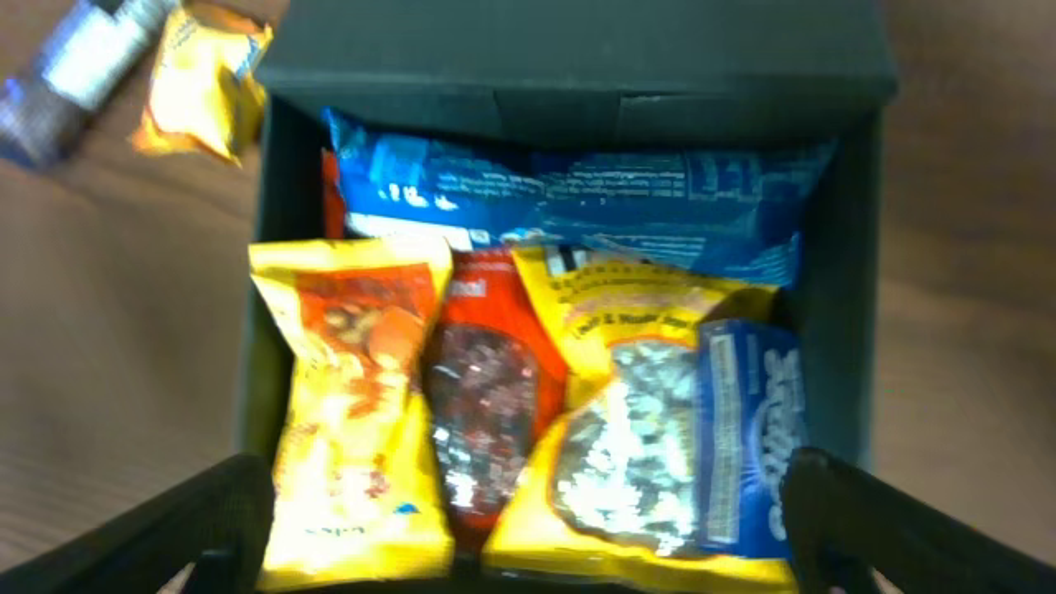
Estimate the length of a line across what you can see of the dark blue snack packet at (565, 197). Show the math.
Real size ≈ 15.8 cm
Endpoints: (341, 183), (800, 213)
Size in the image = √((800 − 341)² + (213 − 183)²) = 460 px
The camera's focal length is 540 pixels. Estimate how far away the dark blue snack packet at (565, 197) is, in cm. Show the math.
Depth = focal length × real size / size in the image = 540 × 15.8 / 460 = 18.5 cm
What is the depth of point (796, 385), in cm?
18.6
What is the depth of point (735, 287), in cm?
19.7
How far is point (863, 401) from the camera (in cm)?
15.4
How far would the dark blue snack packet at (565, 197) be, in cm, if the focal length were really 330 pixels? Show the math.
Depth = focal length × real size / size in the image = 330 × 15.8 / 460 = 11.3 cm
